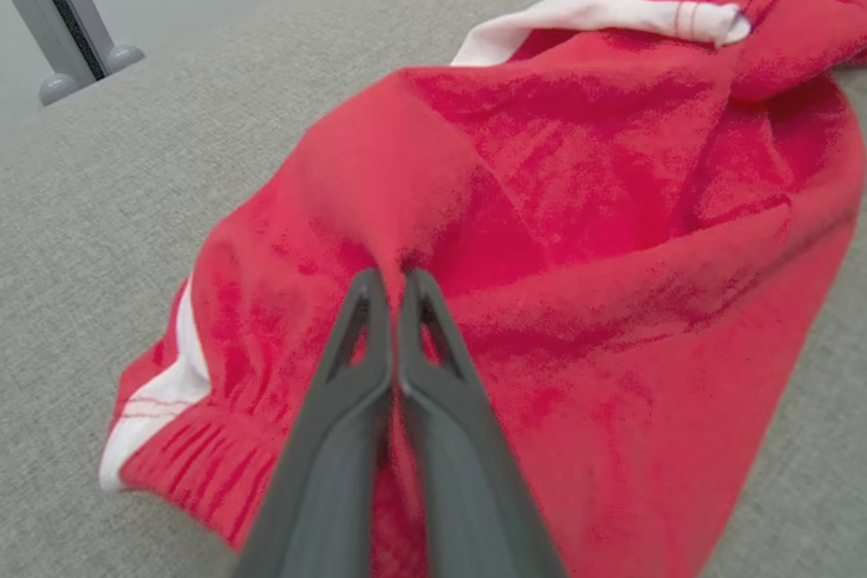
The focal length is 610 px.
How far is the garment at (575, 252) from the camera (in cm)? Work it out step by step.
Physical span ≈ 14.6 cm
Edges: (305, 134), (798, 350)
Span in the image = sqrt((798 - 305)^2 + (350 - 134)^2) = 538 px
Depth = focal length * physical span / span in the image = 610 * 14.6 / 538 = 16.6 cm
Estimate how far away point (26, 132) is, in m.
0.314
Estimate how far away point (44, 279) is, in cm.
21.6
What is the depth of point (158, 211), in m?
0.234
